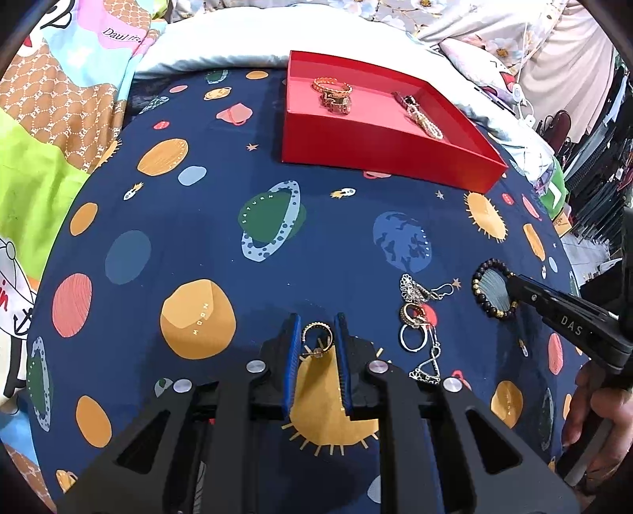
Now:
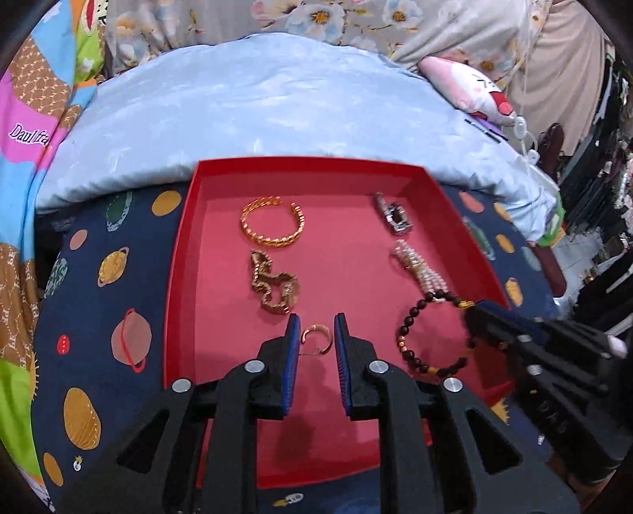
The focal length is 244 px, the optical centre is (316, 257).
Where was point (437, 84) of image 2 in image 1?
[454, 61]
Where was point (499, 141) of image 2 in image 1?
[504, 109]
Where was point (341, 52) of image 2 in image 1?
[375, 24]
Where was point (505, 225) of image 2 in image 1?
[495, 144]
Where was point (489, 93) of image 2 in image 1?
[499, 72]
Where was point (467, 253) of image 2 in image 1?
[455, 119]
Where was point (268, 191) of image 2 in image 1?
[329, 76]
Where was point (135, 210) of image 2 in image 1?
[232, 76]
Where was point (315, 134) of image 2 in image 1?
[358, 58]
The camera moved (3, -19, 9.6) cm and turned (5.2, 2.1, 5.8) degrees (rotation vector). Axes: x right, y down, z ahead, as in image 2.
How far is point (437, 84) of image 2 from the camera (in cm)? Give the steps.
Same point in image 1: (454, 61)
Lens distortion: too large to triangulate
Estimated depth ~ 68.4 cm
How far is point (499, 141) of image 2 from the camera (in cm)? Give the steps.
Same point in image 1: (504, 109)
Lens distortion: too large to triangulate
Estimated depth ~ 56.1 cm
